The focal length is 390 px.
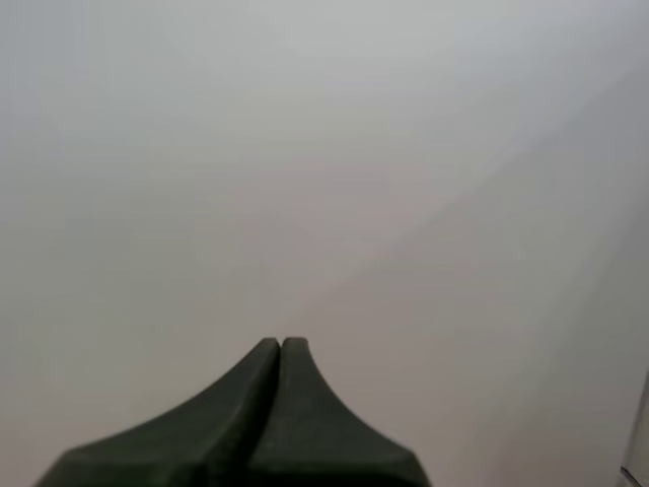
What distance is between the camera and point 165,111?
375mm

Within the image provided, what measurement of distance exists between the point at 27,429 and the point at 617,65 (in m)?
0.799

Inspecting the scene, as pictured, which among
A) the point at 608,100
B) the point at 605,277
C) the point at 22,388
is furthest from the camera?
the point at 22,388

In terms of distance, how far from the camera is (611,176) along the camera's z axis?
0.412 m

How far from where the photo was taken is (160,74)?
14.32 inches

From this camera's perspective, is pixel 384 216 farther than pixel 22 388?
No

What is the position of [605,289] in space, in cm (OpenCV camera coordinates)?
(32.6, 4.9, 45.5)

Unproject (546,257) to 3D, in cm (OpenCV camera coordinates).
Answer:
(24.6, 1.1, 43.9)

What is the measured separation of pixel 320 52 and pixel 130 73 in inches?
7.03

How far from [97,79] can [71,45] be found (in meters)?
0.034

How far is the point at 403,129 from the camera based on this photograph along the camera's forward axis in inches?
15.32

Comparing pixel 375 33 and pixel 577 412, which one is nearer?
pixel 375 33

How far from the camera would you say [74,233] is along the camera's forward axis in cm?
41.7

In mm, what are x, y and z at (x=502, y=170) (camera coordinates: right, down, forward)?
(182, -79, 406)

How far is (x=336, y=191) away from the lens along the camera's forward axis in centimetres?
40.8

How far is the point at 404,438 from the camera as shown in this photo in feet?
1.698

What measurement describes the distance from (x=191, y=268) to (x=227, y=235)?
0.057 m

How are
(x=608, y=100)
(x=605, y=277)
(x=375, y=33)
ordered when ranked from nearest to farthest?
(x=375, y=33)
(x=608, y=100)
(x=605, y=277)

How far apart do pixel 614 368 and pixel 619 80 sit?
34.3 cm

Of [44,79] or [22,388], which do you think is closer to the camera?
[44,79]

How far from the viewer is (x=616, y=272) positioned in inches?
17.63

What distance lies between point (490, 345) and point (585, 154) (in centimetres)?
23.7

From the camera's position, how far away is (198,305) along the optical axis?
450mm
